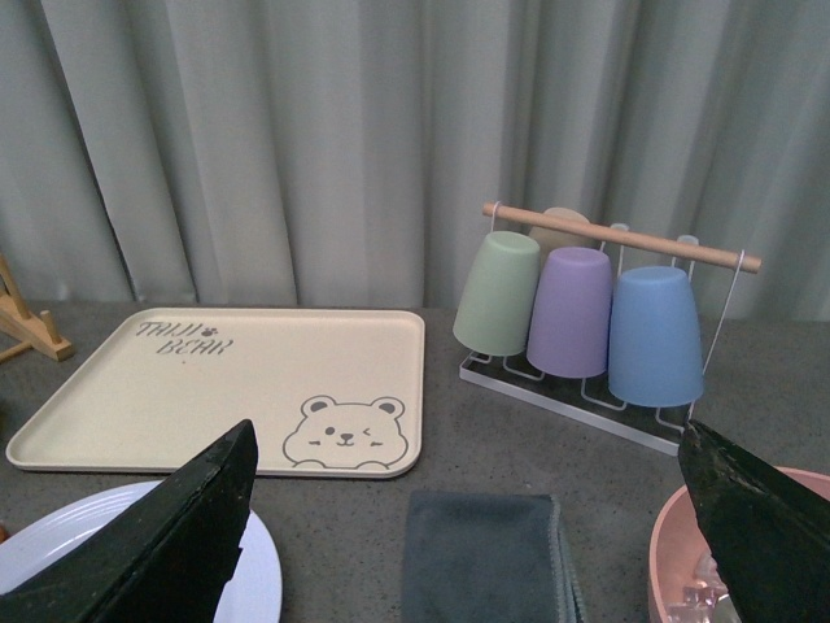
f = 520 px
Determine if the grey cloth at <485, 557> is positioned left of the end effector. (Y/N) N
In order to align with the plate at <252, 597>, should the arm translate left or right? Left
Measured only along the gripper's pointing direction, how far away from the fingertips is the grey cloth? About 164 millimeters
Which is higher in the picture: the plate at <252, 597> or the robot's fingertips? The robot's fingertips
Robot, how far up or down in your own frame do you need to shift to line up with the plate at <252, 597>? 261 millimeters down
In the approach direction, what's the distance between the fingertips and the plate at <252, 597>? About 125 millimeters
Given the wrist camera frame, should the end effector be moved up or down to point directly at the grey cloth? Down
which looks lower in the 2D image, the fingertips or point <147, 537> Point <147, 537>
